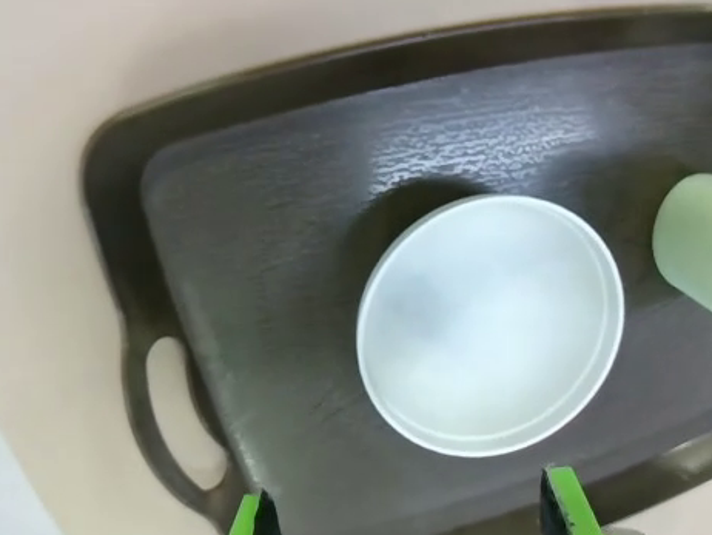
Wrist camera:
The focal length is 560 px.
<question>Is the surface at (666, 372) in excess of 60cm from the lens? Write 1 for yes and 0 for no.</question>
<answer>0</answer>
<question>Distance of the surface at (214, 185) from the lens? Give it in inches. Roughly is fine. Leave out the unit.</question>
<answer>9</answer>
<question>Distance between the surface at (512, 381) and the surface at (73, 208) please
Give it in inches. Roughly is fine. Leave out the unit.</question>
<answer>9</answer>
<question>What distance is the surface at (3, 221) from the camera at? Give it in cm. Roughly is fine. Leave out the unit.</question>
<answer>22</answer>
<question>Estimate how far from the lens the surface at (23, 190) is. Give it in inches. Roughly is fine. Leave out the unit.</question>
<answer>9</answer>
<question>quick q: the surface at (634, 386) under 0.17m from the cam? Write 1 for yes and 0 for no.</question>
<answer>0</answer>
